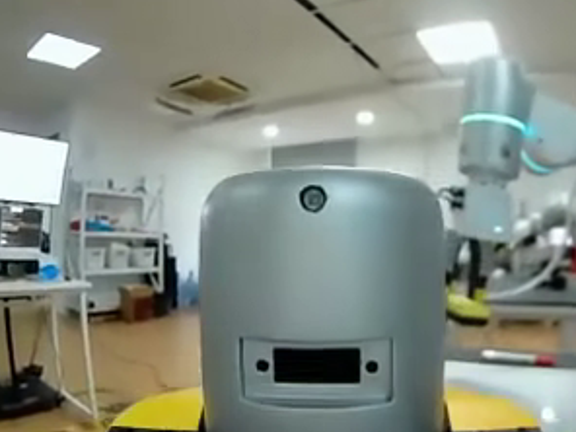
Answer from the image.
### depth of the surface at (166, 158)
(Unit: m) Digits only.
5.33

### Distance of the surface at (166, 158) relative to the surface at (218, 2)? (Unit: m) Digits only.
2.97

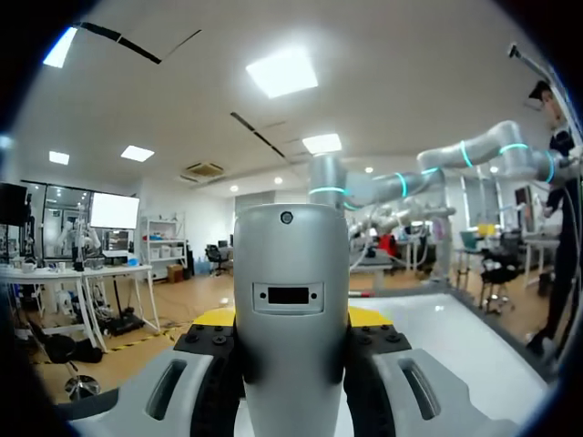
### depth of the surface at (443, 125)
(Unit: m) Digits only.
2.16

### Distance of the surface at (183, 305) relative to the surface at (331, 72)? (Unit: m) Digits only.
3.62

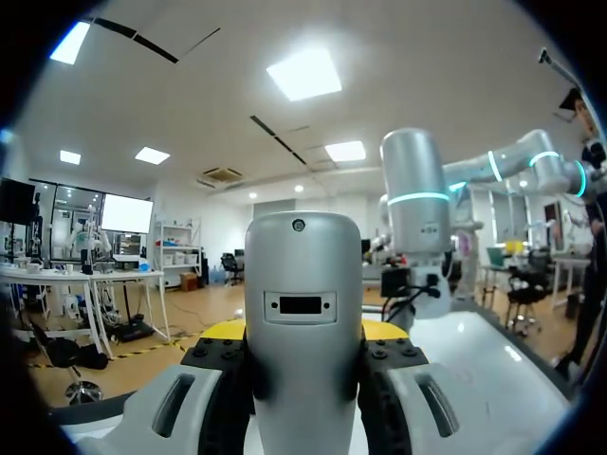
### depth of the surface at (175, 143)
(Unit: m) Digits only.
2.47

### Distance of the surface at (448, 124) relative to the surface at (363, 170)? (Unit: m) Digits only.
2.04

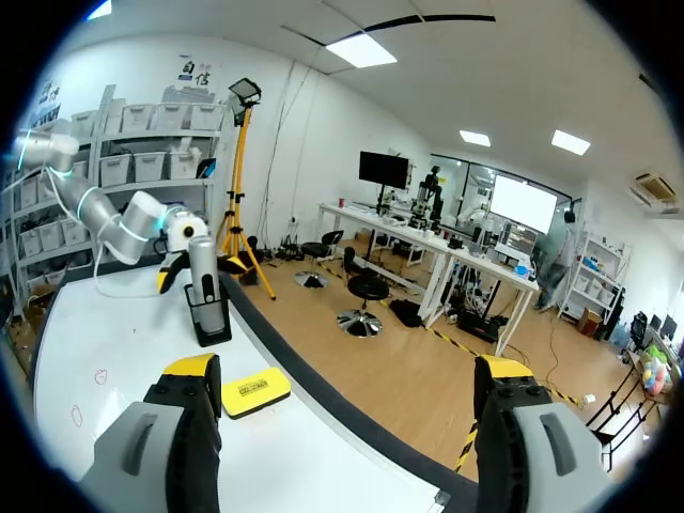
### depth of the surface at (405, 258)
(Unit: m) Digits only.
3.75

### Distance of the surface at (245, 306) relative to the surface at (362, 220)? (Unit: m) Digits only.
1.74

